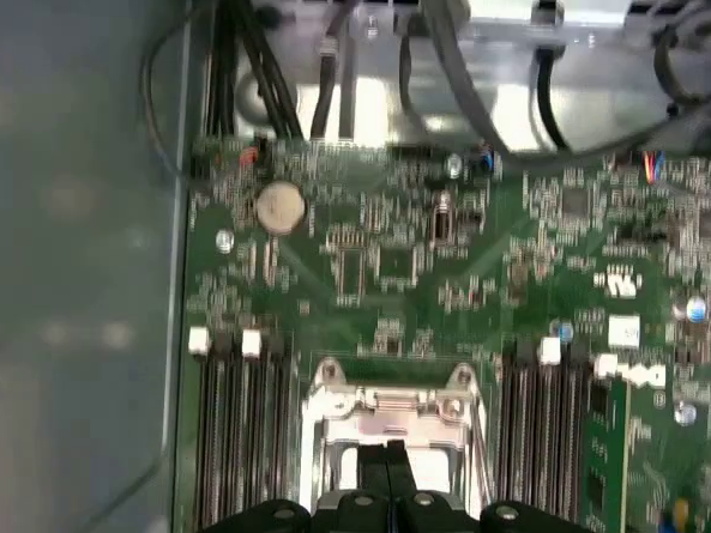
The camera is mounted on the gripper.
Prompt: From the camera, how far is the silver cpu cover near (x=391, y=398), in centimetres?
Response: 19.1 cm.

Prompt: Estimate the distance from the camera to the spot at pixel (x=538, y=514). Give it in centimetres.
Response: 10.2 cm.

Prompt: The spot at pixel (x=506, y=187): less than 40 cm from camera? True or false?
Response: True.

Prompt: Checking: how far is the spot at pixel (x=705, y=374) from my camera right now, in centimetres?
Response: 19.5 cm.

